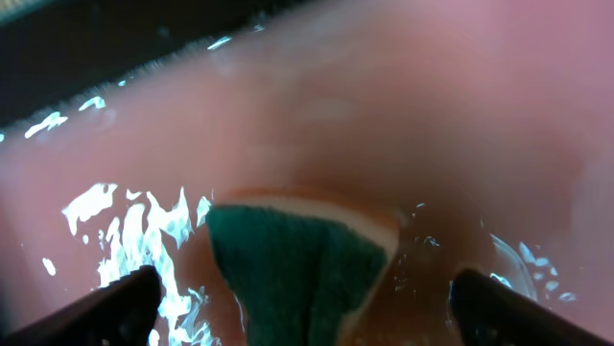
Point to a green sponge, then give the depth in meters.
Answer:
[298, 269], 0.084 meters

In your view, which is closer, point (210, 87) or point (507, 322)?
point (507, 322)

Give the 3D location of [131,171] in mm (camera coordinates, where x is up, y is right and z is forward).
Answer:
(1, -60, 106)

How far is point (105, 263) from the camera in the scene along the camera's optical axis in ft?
0.359

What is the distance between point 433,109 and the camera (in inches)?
3.75

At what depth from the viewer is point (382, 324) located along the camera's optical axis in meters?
0.101

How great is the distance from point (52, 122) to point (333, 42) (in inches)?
3.93

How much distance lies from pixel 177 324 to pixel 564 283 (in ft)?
0.413

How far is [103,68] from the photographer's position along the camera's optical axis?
95 millimetres

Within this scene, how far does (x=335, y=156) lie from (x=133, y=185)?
7.0cm

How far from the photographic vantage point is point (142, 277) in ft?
0.280

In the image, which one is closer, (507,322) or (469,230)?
(507,322)

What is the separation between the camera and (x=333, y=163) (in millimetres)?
99

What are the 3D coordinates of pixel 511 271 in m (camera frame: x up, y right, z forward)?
(-0.030, 0.063, 0.096)

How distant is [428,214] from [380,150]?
0.025 metres

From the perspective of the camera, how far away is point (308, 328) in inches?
3.36

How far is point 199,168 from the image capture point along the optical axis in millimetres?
104
